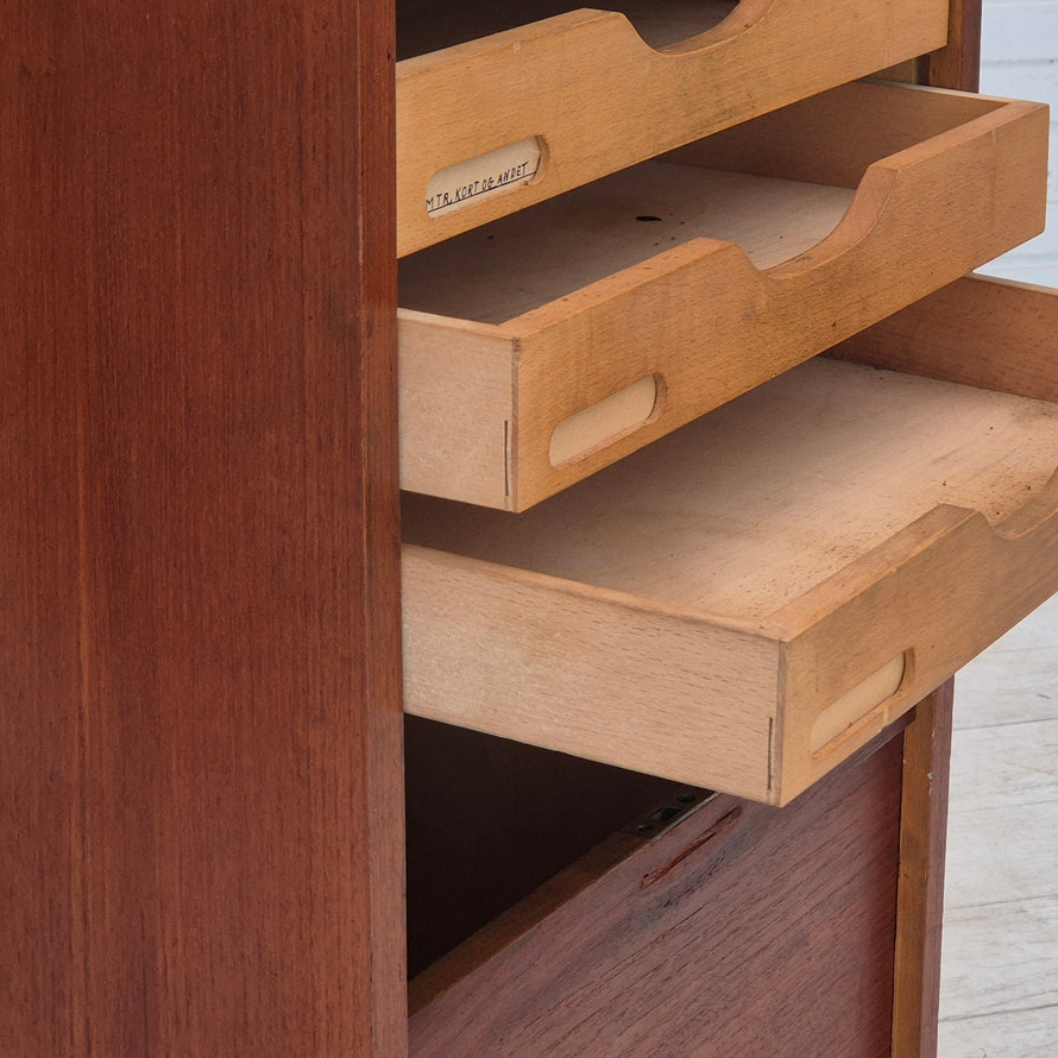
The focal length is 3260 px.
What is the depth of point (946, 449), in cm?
188.6
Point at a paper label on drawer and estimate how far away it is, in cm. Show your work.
Pixel: (483, 177)
Edge pixels: (426, 201), (543, 150)
Size in the image = sqrt((543 - 426)**2 + (201 - 150)**2) = 128 px
Real size ~ 6.0 cm
Depth = focal length * real size / size in the image = 3260 * 6.0 / 128 = 152.8 cm
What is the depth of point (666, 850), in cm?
176.9
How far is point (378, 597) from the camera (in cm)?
147.9
